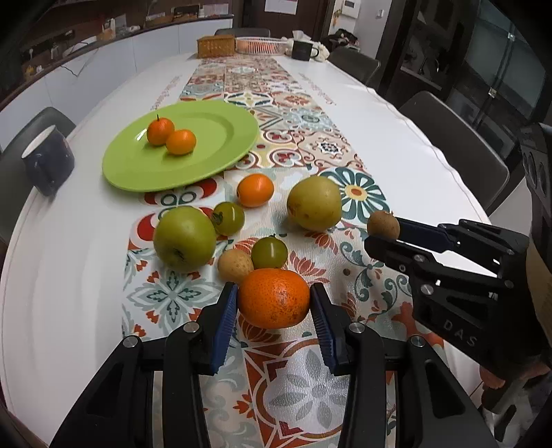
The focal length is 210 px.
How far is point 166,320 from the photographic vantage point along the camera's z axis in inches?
5.48

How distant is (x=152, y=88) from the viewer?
0.40 meters

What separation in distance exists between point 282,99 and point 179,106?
204mm

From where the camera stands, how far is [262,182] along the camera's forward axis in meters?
0.19

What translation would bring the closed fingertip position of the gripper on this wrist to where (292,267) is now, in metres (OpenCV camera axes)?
(0.016, -0.007, 0.046)

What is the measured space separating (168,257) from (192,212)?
0.121ft

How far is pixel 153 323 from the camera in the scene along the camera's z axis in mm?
136

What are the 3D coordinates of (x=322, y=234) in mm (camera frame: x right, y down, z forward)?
(47, 0, 198)

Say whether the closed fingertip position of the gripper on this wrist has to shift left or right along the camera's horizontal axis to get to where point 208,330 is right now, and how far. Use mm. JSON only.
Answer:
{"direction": "left", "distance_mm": 26}

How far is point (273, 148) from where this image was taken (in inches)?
10.41

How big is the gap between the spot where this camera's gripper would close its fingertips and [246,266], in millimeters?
30

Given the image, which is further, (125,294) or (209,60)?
(209,60)

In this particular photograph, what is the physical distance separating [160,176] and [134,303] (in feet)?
0.43

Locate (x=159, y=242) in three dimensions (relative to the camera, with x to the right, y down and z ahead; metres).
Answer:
(-0.079, 0.005, 0.133)

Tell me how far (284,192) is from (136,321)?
18.8 cm

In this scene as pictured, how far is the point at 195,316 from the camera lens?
0.475 ft

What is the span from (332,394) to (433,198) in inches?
12.15

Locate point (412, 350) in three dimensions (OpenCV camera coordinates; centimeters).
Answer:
(5.2, 4.4, 5.8)

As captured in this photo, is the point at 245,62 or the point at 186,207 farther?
the point at 245,62

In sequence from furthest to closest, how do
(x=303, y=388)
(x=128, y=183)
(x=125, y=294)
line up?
(x=128, y=183) > (x=125, y=294) > (x=303, y=388)

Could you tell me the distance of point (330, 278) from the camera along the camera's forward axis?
17.4cm

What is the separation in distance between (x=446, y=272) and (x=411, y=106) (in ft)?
1.97

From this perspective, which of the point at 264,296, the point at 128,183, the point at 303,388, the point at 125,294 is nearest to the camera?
the point at 264,296

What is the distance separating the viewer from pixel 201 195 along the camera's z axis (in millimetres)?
208

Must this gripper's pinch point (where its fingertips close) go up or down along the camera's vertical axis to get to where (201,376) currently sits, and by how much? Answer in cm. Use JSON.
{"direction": "down", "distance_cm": 6.7}

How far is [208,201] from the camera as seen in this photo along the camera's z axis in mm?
205

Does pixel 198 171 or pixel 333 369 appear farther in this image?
pixel 198 171
